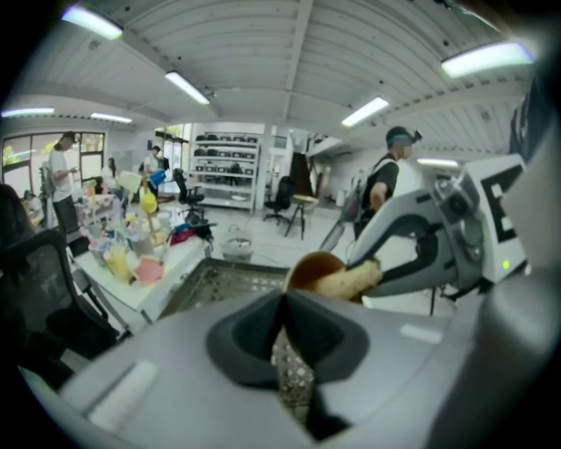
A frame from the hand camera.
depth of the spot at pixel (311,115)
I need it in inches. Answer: Depth: 107.7 inches.
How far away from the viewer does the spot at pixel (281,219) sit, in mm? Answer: Depth: 3305 millimeters.
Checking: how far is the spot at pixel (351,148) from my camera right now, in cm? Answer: The depth is 400.0 centimeters.
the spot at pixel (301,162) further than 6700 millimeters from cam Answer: no
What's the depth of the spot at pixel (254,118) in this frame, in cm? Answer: About 312.1 centimeters.
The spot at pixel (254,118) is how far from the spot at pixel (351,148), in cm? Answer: Somewhere around 341.1 centimeters.
